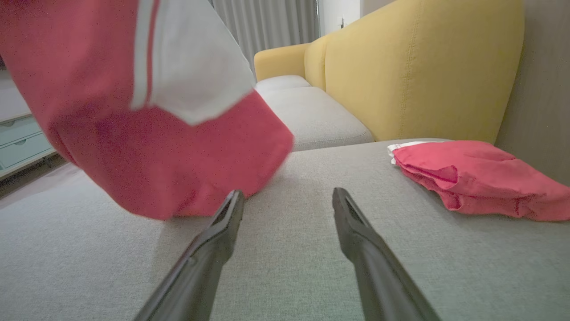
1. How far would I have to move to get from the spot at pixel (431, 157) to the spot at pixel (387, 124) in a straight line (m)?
0.38 m
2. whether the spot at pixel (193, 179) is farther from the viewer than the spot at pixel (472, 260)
yes
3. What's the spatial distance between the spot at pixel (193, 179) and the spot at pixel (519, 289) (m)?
0.32 m
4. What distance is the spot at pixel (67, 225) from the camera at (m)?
0.32 m
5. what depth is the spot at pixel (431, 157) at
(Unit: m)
0.29 m
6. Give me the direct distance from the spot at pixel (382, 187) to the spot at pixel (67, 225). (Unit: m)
0.47 m
